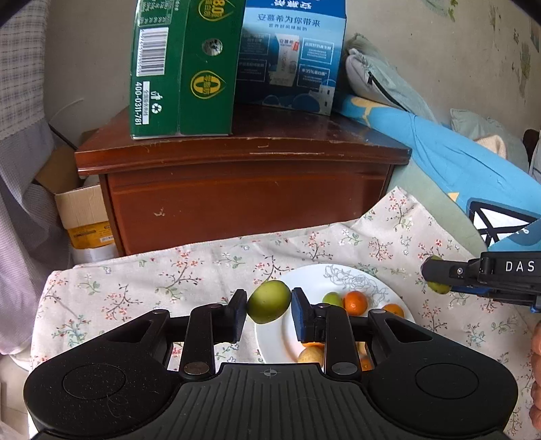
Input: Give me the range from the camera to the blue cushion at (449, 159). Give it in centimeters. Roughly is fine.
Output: 30cm
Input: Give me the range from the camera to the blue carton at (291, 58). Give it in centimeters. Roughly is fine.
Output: 42cm
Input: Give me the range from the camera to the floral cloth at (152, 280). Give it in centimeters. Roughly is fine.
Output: 30cm
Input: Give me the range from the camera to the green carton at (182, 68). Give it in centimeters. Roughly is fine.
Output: 20cm
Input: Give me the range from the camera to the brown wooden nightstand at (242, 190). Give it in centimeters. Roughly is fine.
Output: 32cm
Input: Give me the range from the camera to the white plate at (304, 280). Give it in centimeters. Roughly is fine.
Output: 32cm
